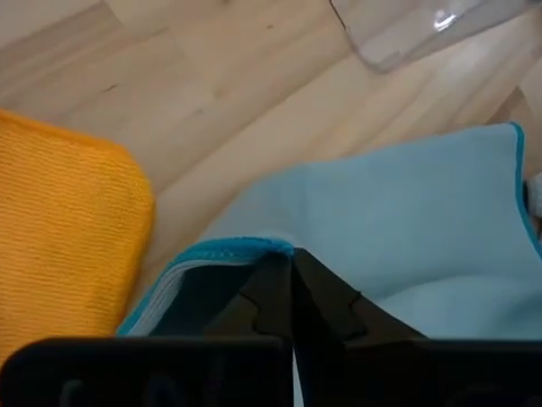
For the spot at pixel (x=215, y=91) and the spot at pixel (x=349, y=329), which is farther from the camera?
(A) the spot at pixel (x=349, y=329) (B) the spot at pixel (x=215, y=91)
(B) the spot at pixel (x=215, y=91)
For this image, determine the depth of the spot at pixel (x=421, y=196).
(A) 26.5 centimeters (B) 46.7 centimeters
(A) 26.5 centimeters
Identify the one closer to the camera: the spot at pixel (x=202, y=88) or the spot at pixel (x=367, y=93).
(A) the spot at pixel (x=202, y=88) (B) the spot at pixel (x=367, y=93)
(A) the spot at pixel (x=202, y=88)
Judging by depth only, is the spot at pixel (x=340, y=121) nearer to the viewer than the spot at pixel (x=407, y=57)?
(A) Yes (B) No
(A) Yes
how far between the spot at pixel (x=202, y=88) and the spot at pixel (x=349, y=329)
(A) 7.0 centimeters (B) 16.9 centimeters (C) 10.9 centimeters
(B) 16.9 centimeters
